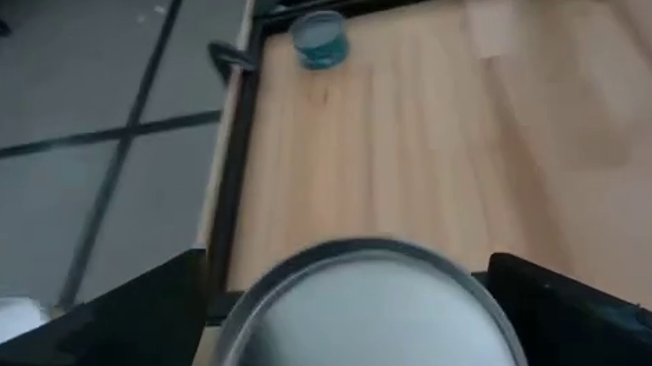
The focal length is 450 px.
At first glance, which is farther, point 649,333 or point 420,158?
point 420,158

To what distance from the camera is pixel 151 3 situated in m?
2.54

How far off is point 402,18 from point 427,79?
110 millimetres

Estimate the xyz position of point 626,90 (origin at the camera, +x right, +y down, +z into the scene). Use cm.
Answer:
(26.6, -8.2, 39.9)

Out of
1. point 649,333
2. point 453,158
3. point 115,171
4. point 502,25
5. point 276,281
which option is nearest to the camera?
point 649,333

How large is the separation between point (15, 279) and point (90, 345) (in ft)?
6.41

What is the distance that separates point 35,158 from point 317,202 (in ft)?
6.81

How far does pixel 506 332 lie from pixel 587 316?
1.5 cm

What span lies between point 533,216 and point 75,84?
2.46 m

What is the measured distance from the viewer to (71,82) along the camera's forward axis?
2.30 metres

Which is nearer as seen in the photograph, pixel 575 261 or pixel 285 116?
pixel 575 261

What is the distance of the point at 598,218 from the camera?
33.9cm

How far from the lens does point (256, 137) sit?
0.48 meters

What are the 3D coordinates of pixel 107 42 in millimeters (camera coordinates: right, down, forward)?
(-1191, -765, 2427)

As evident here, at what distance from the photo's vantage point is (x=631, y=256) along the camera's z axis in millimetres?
318

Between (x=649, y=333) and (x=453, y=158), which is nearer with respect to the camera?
(x=649, y=333)

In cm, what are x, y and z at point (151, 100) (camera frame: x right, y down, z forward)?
(-79.6, -37.7, 203.4)

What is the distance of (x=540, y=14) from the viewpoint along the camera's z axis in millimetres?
480

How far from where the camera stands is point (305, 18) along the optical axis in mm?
529

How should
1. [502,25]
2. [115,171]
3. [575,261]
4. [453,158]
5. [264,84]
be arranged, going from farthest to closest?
[115,171] > [264,84] > [502,25] > [453,158] > [575,261]

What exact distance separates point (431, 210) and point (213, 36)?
2.06 m

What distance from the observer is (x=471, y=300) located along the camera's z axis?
0.09m

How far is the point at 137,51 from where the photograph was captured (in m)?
2.29
